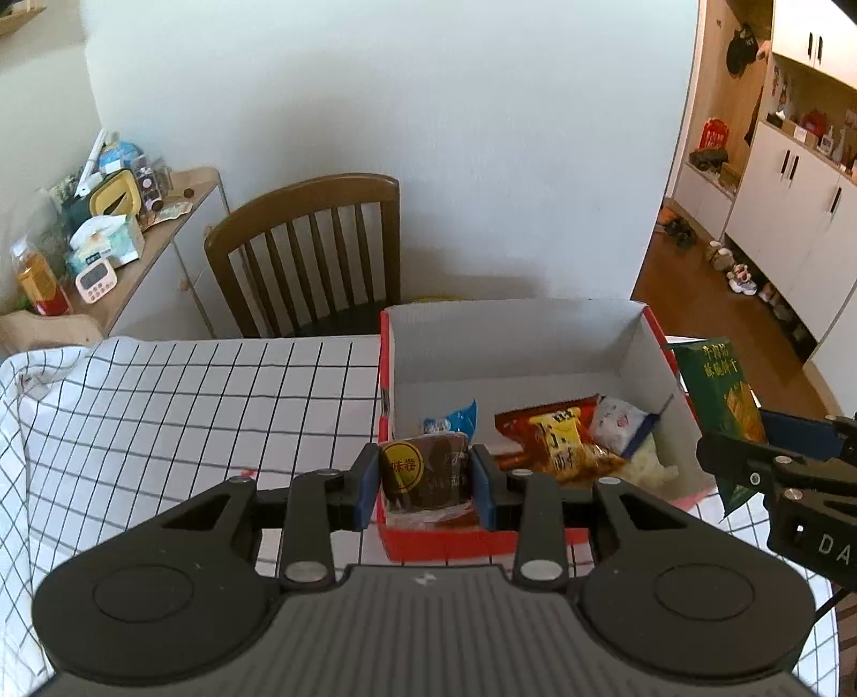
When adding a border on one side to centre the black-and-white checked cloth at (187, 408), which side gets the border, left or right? Left.
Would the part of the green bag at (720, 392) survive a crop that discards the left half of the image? Yes.
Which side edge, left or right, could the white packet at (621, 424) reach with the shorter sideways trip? Right.
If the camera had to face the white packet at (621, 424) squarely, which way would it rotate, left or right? Right.
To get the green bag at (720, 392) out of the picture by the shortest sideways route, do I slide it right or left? Right.
